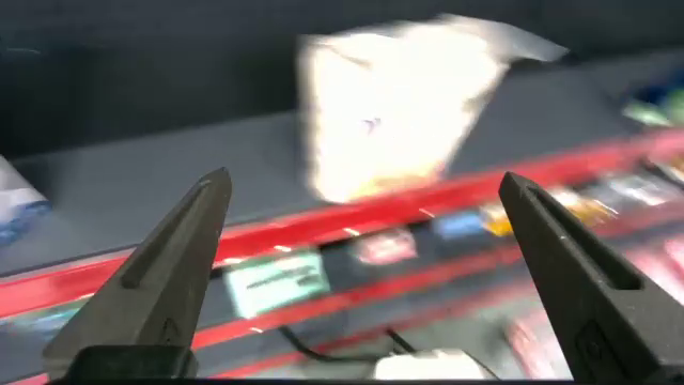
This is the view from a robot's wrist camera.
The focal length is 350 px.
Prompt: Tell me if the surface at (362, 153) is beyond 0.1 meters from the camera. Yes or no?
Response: yes

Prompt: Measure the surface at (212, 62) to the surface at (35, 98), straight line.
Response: about 0.210 meters

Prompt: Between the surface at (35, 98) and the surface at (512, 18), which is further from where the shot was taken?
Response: the surface at (512, 18)

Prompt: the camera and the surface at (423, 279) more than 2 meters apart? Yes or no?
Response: no

